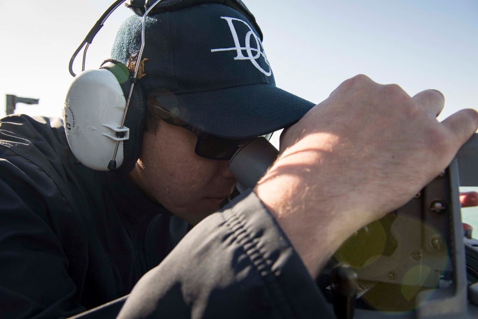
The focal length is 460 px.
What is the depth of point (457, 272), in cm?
33.0
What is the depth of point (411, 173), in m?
0.326
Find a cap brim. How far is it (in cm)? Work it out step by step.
Location: (238, 110)
Edges: (155, 98), (310, 108)
Size in the image = sqrt((310 - 155)^2 + (108 - 98)^2) = 155 px
True size ≈ 15.8 cm
Distance = focal length * true size / size in the image = 460 * 15.8 / 155 = 46.9 cm
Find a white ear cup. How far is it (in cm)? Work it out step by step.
Location: (95, 118)
Edges: (93, 70), (98, 170)
Size in the image = sqrt((98 - 93)^2 + (170 - 70)^2) = 100 px
True size ≈ 10.3 cm
Distance = focal length * true size / size in the image = 460 * 10.3 / 100 = 47.4 cm
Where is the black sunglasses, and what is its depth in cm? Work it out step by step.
Location: (204, 138)
Edges: (147, 104), (234, 152)
Size in the image = sqrt((234 - 147)^2 + (152 - 104)^2) = 99 px
True size ≈ 10.4 cm
Distance = focal length * true size / size in the image = 460 * 10.4 / 99 = 48.3 cm
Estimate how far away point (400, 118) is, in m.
0.346
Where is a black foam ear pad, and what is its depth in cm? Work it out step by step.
Location: (131, 115)
Edges: (123, 64), (130, 171)
Size in the image = sqrt((130 - 123)^2 + (171 - 64)^2) = 107 px
True size ≈ 11.4 cm
Distance = focal length * true size / size in the image = 460 * 11.4 / 107 = 49.0 cm
